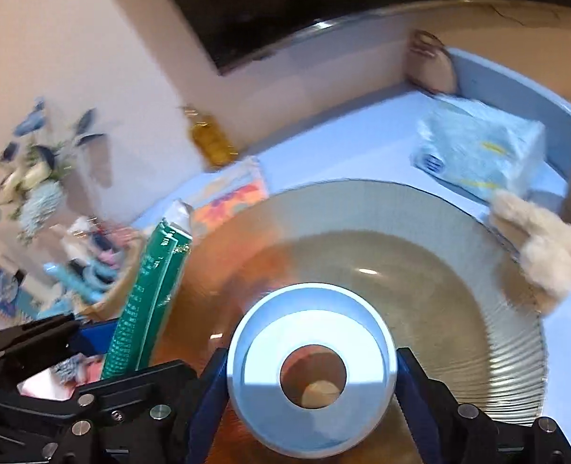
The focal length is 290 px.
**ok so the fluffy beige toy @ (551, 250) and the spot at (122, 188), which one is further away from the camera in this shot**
Looks like the spot at (122, 188).

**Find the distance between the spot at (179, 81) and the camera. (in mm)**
410 mm.

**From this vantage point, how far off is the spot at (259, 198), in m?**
0.374 m or so.

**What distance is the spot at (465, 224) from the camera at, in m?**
Somewhere near 0.170 m.

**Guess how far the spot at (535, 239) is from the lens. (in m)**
Roughly 0.148 m.

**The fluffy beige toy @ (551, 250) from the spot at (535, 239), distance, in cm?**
About 1.7 cm, straight-line.

